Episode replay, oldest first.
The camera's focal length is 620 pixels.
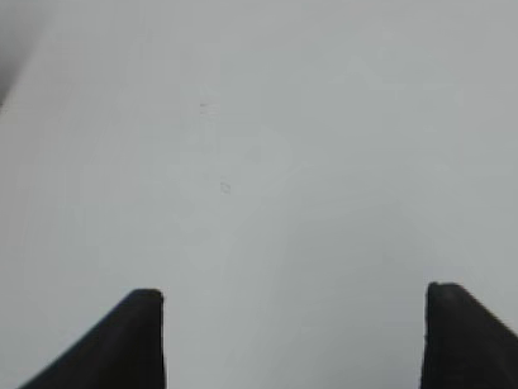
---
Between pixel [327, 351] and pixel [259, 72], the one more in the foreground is pixel [327, 351].
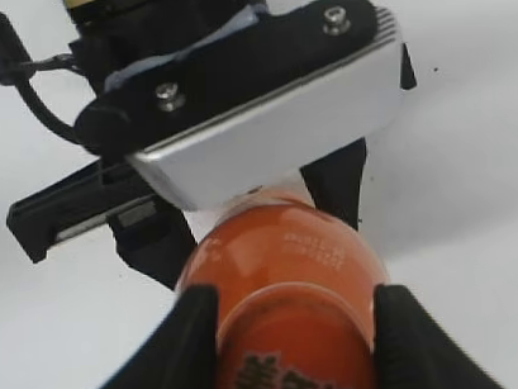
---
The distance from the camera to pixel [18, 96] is 0.369 metres.
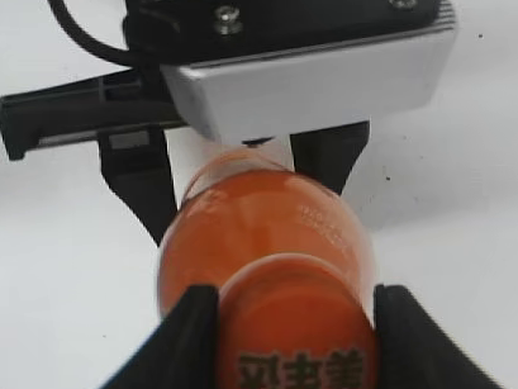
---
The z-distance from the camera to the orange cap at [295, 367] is 0.112 metres.
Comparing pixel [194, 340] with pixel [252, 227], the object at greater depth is pixel [252, 227].
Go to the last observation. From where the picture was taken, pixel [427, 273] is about 0.400 metres away.
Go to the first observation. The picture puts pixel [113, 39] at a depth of 0.521 metres.
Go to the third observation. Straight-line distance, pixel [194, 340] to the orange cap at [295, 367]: 0.024 metres.
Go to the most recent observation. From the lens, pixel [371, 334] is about 0.115 metres away.
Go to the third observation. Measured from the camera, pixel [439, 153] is 0.394 metres away.
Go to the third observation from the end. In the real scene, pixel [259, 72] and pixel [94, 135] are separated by 0.137 metres, point to point.
